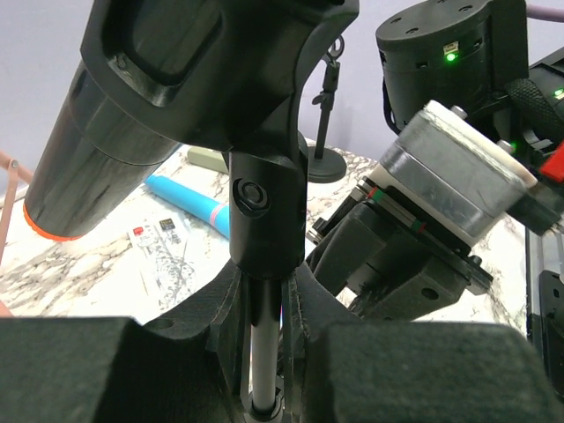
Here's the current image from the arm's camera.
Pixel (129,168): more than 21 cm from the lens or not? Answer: No.
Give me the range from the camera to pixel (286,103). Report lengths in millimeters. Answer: Around 76 mm.
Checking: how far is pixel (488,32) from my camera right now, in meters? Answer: Looks like 0.173 m.
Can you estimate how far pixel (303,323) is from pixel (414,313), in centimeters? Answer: It comes to 11.9 cm.
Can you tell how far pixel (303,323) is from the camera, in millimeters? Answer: About 72 mm from the camera.
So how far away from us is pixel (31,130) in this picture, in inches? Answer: It's roughly 21.0 in from the lens.
